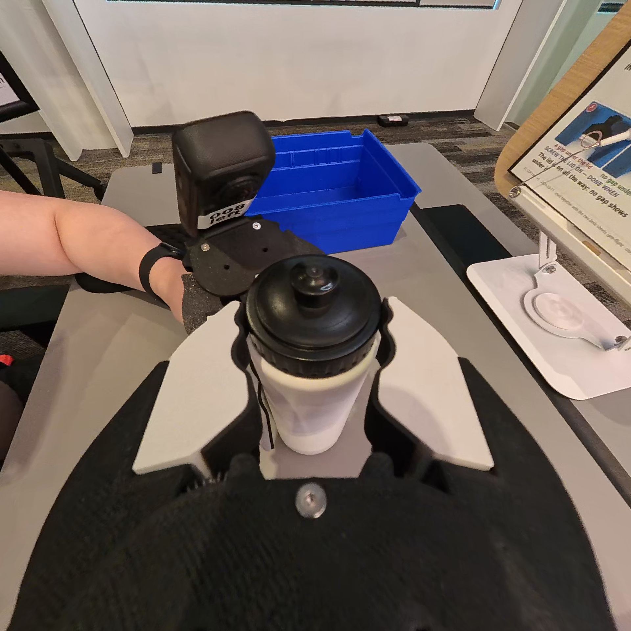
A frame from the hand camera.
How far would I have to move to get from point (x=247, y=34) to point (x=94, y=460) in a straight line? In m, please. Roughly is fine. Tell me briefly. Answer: Measured in 3D, the distance from point (x=247, y=34) to point (x=94, y=460) is 2.9 meters.
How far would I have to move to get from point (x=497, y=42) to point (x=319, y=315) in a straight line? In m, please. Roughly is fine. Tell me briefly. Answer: Measured in 3D, the distance from point (x=497, y=42) to point (x=319, y=315) is 3.7 meters.
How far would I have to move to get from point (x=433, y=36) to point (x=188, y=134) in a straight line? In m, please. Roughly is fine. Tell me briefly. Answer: Measured in 3D, the distance from point (x=433, y=36) to point (x=188, y=134) is 3.3 meters.
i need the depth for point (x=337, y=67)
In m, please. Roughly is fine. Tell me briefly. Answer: The depth of point (x=337, y=67) is 2.3 meters.
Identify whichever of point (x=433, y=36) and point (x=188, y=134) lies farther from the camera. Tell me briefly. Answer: Of point (x=433, y=36) and point (x=188, y=134), the more remote from the camera is point (x=433, y=36).
